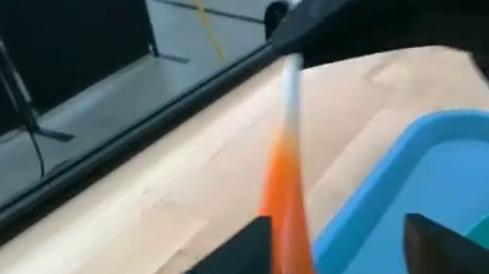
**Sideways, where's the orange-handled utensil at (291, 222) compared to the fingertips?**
Around 1.1 cm left.

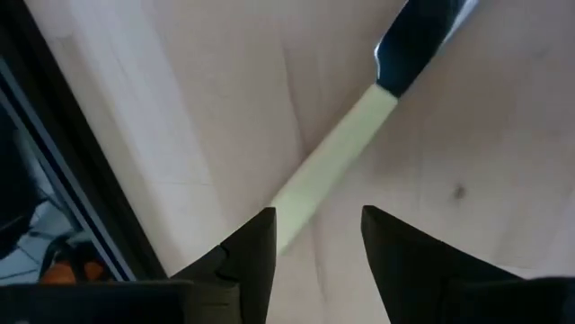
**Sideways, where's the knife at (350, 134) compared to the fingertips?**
Around 1.2 cm right.

